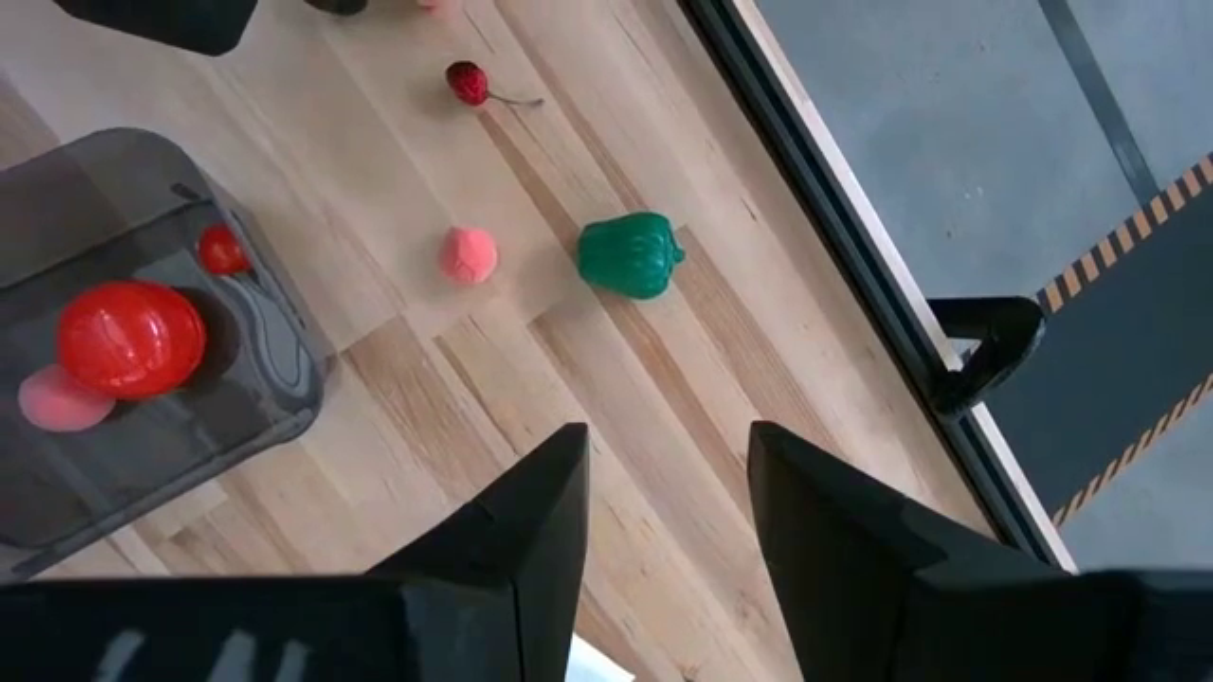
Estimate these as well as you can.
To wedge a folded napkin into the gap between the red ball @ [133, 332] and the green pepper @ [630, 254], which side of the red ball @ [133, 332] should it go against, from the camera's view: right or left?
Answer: right
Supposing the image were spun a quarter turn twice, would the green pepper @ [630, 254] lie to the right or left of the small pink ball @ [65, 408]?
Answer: left
